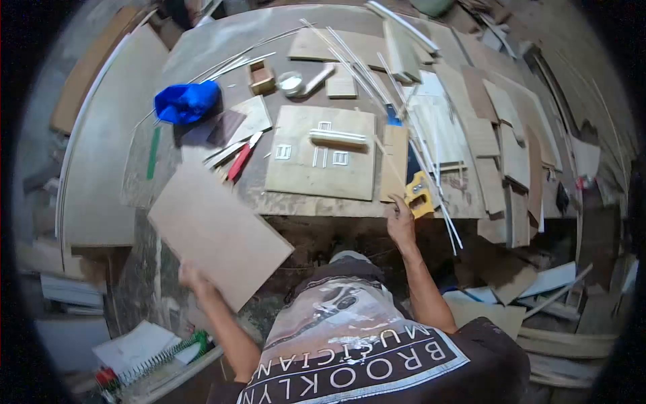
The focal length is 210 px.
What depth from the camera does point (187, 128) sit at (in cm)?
63.7

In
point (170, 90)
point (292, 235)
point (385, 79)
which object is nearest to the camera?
point (170, 90)

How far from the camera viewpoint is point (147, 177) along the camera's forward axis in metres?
0.619

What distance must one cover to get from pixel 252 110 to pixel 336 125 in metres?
0.309

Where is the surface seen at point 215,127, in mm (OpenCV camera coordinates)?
(-421, -295, 641)

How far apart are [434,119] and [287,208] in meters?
0.614

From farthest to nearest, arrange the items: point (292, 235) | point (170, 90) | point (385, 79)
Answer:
point (292, 235), point (385, 79), point (170, 90)

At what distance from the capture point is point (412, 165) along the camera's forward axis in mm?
626

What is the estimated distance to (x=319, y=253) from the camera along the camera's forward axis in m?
1.381

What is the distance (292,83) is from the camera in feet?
2.073

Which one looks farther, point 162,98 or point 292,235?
point 292,235

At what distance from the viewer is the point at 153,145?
0.635m

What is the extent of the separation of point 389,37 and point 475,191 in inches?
30.45

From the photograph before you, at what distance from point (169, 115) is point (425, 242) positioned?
167.7 centimetres

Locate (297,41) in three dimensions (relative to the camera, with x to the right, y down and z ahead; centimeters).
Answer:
(-14.0, -72.4, 68.0)

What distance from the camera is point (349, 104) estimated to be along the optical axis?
664 millimetres

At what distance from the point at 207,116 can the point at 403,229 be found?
782mm

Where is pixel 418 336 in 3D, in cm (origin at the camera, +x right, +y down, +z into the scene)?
(10.9, 15.6, 19.9)

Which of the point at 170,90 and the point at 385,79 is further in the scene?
the point at 385,79

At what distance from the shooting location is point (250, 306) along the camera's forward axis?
52.59 inches

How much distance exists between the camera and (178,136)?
25.06 inches

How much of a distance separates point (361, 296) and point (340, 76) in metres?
0.727
